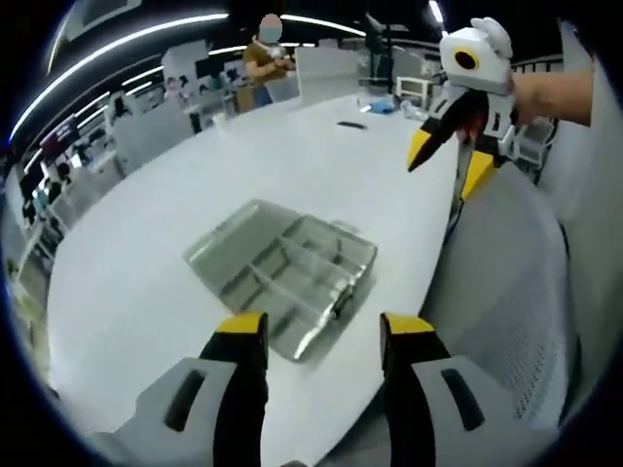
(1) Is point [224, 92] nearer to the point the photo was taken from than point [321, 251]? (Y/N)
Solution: N
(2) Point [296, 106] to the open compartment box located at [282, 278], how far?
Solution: approximately 112.2cm
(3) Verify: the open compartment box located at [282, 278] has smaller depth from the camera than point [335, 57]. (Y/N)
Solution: Y
